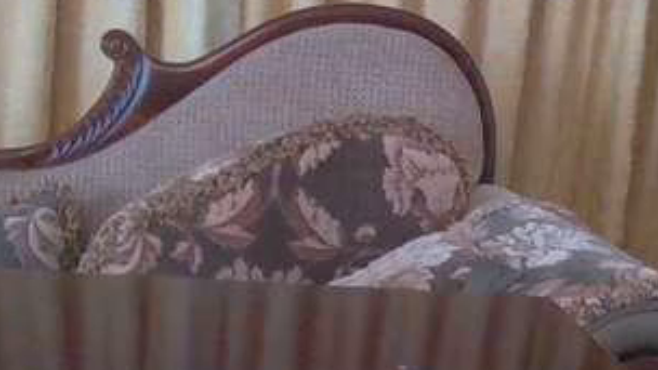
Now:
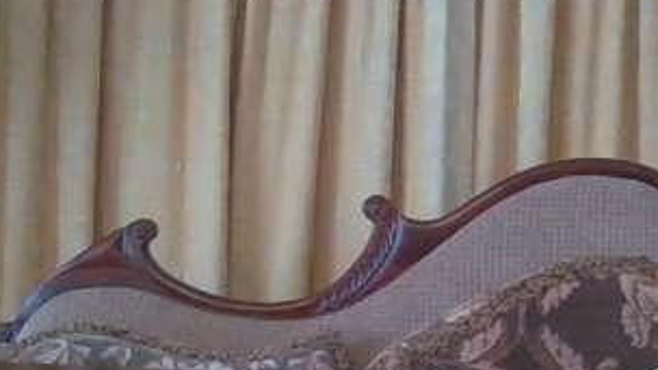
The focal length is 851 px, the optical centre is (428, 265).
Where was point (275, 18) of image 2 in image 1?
out of view
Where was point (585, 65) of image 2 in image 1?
out of view
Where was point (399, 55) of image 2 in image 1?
out of view
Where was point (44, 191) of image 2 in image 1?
out of view
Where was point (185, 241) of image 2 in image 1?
out of view
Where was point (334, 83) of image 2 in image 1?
out of view
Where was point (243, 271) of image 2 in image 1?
out of view
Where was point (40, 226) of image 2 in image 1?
out of view
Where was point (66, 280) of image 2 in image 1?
out of view
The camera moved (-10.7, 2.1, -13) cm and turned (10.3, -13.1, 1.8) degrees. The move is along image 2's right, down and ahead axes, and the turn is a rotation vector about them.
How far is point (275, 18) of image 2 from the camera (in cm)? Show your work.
Same point in image 1: out of view, so can't triangulate
Depth by eye: about 249.9 cm
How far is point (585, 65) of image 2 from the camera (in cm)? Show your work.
Same point in image 1: out of view, so can't triangulate
Depth by eye: about 251.1 cm
